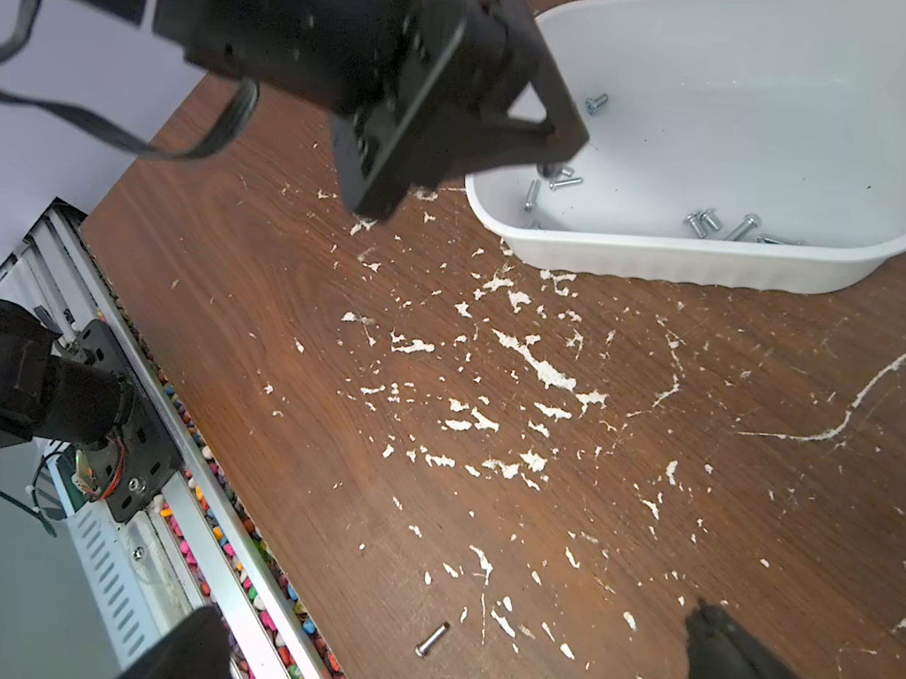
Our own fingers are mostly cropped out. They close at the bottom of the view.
fingertips to the white rectangular plastic storage box seen at (792, 91) along approach axis - 29.4 centimeters
the white rectangular plastic storage box seen at (792, 91) left/right from fingers - right 21.4 centimeters
Image up/down needed from the gripper's centerline for the white rectangular plastic storage box seen at (792, 91) - up
